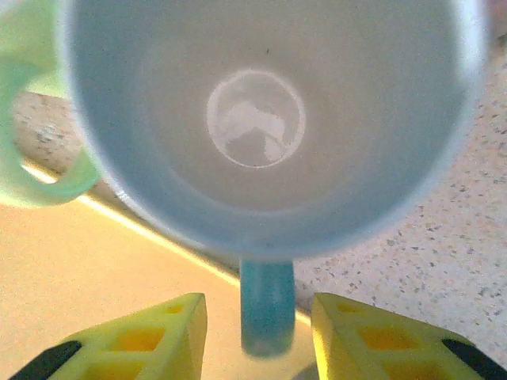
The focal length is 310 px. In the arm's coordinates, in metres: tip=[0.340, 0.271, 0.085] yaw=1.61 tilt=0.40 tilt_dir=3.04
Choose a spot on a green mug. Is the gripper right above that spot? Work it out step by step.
Green mug: pixel (28, 62)
Going straight down, the gripper lands at: (259, 308)
Offset right in the image: about -0.054 m
Offset up in the image: about 0.067 m
Image right, in the arm's axes = (cos(yaw), sin(yaw)) = (cos(1.61), sin(1.61)) = (-0.039, 0.999)
Image up, in the arm's axes = (-sin(yaw), cos(yaw)) = (-0.999, -0.039)
Move = offset right * image right + offset up * image up = -0.054 * (-0.039, 0.999) + 0.067 * (-0.999, -0.039) = (-0.065, -0.057) m
New position = tip + move = (0.340, 0.271) + (-0.065, -0.057) = (0.275, 0.214) m
Distance to move = sqrt((-0.065)^2 + (-0.057)^2) = 0.086 m
Lined up (within 0.02 m)? 0.086 >= 0.02, so no
